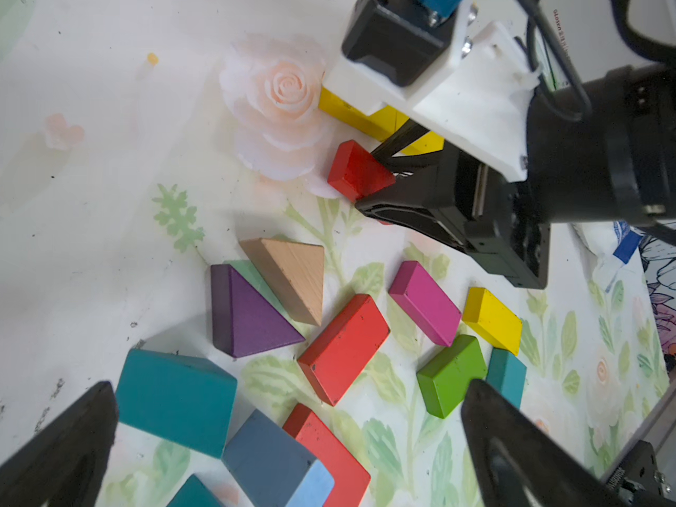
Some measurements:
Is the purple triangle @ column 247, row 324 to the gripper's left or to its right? In the photo, the purple triangle @ column 247, row 324 is found to the left of the gripper.
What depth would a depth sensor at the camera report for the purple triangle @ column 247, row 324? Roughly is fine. The purple triangle @ column 247, row 324 lies at roughly 17 cm from the camera.
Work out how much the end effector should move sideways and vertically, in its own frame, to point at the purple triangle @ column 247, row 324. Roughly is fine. Aligning the claw with the purple triangle @ column 247, row 324 in the end effector's frame takes 2 cm to the left and 4 cm down.
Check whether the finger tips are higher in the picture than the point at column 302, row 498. Yes.
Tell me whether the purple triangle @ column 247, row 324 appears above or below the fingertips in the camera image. The purple triangle @ column 247, row 324 appears above the fingertips in the camera image.
